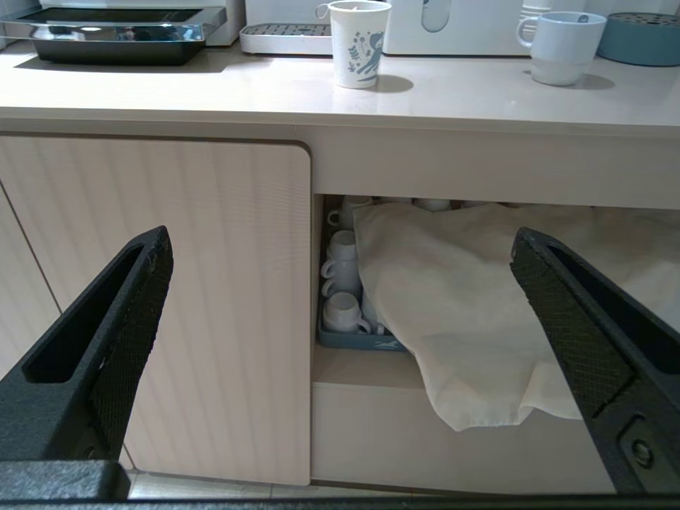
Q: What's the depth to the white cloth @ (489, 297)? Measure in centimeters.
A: 81.1
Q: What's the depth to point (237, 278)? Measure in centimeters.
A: 65.1
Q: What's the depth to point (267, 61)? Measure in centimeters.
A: 66.7
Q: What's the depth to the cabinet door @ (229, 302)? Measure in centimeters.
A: 68.2
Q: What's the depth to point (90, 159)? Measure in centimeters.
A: 54.1
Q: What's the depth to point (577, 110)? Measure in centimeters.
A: 54.2
